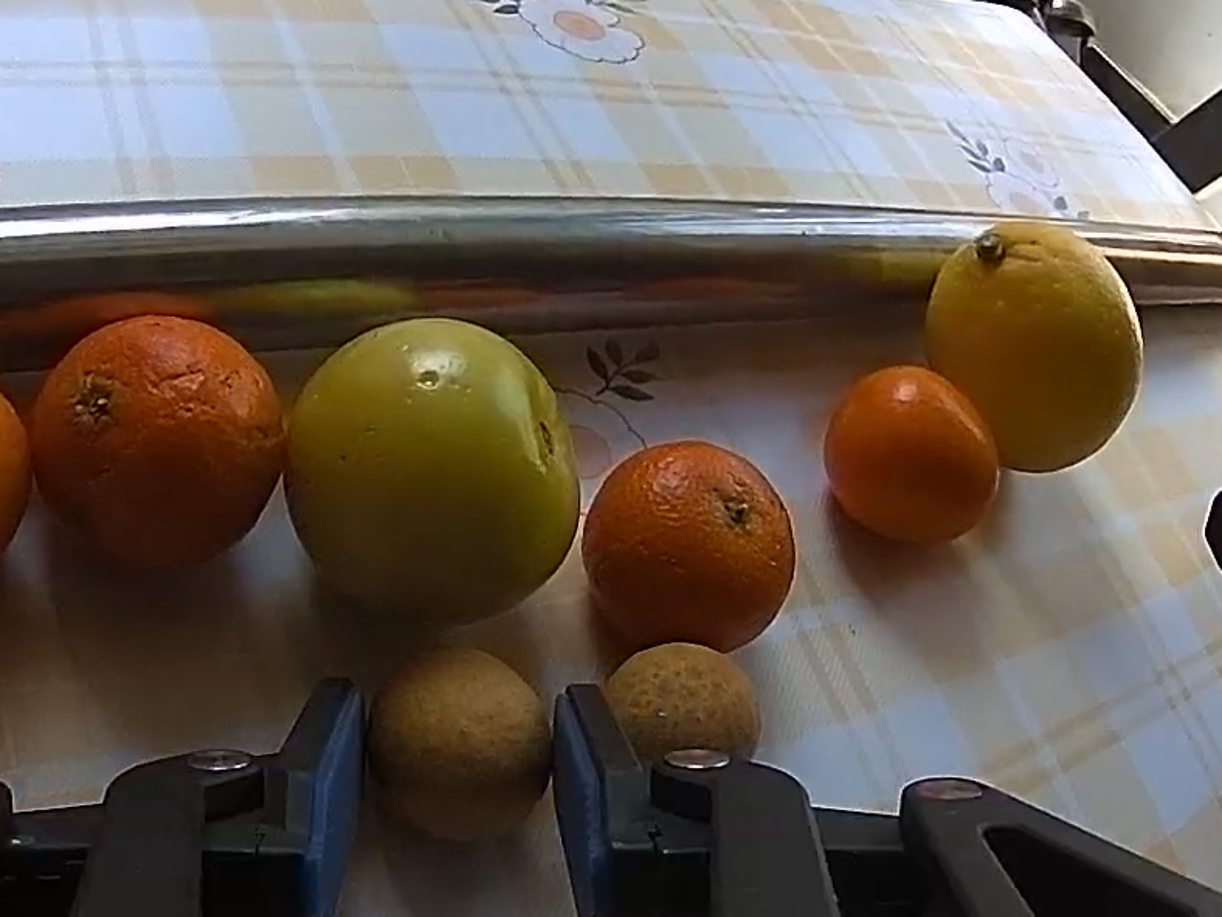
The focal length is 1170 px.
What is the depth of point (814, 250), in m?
0.25
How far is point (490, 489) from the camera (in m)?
0.17
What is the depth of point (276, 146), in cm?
25.5
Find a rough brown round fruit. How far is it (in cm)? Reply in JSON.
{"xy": [459, 726], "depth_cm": 14.8}
